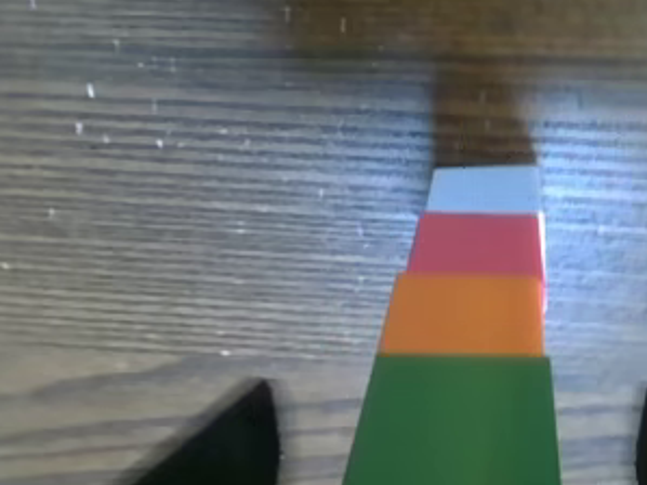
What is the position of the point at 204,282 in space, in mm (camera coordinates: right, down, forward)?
(-31, 11, 203)

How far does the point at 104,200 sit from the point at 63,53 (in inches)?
1.52

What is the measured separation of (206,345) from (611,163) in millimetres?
123

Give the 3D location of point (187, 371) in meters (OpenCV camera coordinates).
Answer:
(-0.038, 0.037, 0.219)

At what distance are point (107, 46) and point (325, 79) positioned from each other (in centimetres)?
5.2

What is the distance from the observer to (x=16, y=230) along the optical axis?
20.8 cm

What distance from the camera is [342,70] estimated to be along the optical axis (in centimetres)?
16.6

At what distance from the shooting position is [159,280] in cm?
20.6

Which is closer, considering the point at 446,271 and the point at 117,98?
the point at 446,271

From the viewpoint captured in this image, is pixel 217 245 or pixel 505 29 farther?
pixel 217 245

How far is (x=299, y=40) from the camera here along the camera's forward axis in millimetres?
165

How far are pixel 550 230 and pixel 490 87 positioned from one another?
4.0cm

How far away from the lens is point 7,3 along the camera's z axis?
17.7 cm

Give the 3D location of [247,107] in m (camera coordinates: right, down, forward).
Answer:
(-0.017, -0.033, 0.176)

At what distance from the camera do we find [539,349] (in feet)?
0.34

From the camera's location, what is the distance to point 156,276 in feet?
0.67

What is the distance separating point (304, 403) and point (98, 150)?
0.298ft

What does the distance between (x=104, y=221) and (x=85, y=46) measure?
0.05 meters

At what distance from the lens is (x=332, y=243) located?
189 millimetres

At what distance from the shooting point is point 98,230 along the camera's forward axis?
20.2cm

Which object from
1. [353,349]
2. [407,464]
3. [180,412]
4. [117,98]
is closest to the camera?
[407,464]

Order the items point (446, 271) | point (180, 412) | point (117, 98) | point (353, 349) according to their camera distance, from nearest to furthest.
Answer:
point (446, 271) < point (117, 98) < point (353, 349) < point (180, 412)

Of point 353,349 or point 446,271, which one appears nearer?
point 446,271
